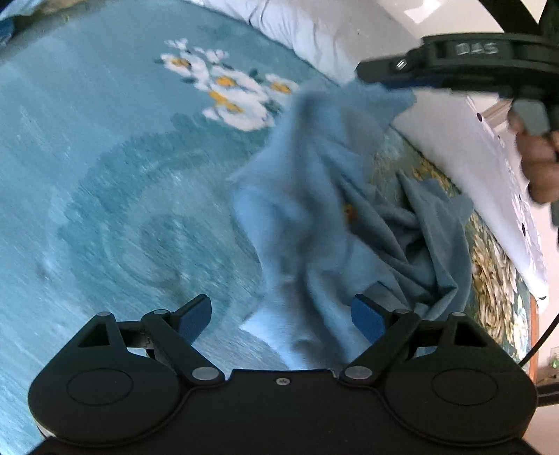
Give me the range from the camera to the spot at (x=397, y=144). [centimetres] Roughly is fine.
That's 38 centimetres.

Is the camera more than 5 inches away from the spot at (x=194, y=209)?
yes

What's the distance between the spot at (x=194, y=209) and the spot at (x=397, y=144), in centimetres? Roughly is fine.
Close to 34 centimetres.

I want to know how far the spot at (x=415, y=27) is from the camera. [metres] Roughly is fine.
Depth: 1.03 metres.

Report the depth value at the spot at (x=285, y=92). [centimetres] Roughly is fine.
It's 30 centimetres away.

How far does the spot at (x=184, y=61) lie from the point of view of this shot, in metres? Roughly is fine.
About 0.25 metres.

